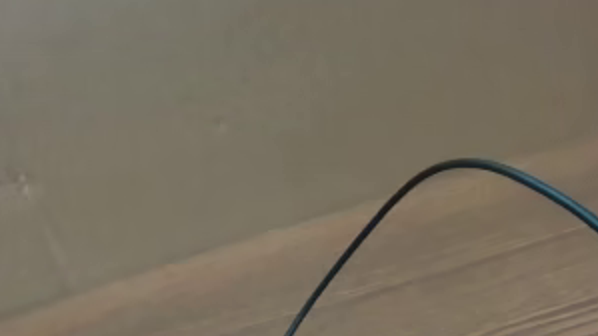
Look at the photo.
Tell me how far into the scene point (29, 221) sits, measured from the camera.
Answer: 60.8 centimetres.
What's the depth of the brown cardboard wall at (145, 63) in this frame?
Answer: 58.3 centimetres.
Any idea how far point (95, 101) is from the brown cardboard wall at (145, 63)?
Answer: 5.7 centimetres.
